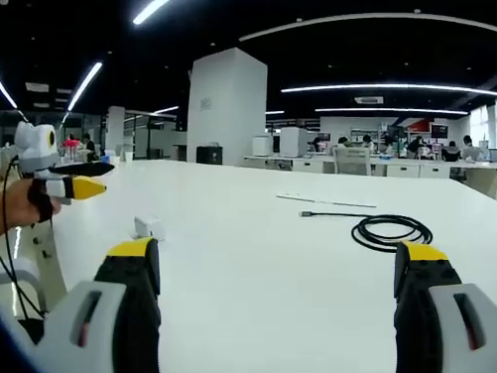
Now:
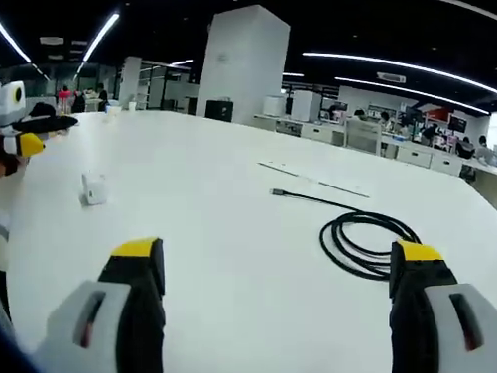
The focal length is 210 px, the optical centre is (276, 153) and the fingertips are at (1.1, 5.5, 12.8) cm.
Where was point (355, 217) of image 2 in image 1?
[372, 220]
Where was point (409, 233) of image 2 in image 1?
[418, 223]
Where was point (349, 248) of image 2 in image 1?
[379, 238]
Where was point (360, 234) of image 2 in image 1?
[381, 230]
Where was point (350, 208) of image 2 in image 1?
[366, 216]
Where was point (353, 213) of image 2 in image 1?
[370, 218]
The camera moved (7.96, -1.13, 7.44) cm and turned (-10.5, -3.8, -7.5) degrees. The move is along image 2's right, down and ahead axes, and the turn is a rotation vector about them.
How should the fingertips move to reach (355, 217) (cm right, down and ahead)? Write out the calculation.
In image 1: (372, 220)
Lens distortion: too large to triangulate
Estimated depth ≈ 31.3 cm
Right of the camera ≈ 12.9 cm
Down from the camera ≈ 10.5 cm
Offset = (right, down, depth) − fingertips = (12.9, 10.5, 31.3) − (1.1, 5.5, 12.8) = (11.8, 5.0, 18.5) cm
Between the fingers? no
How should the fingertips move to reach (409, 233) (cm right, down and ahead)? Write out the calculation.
In image 1: (418, 223)
Lens distortion: too large to triangulate
Estimated depth ≈ 26.3 cm
Right of the camera ≈ 20.8 cm
Down from the camera ≈ 12.6 cm
Offset = (right, down, depth) − fingertips = (20.8, 12.6, 26.3) − (1.1, 5.5, 12.8) = (19.7, 7.1, 13.5) cm
Between the fingers? no
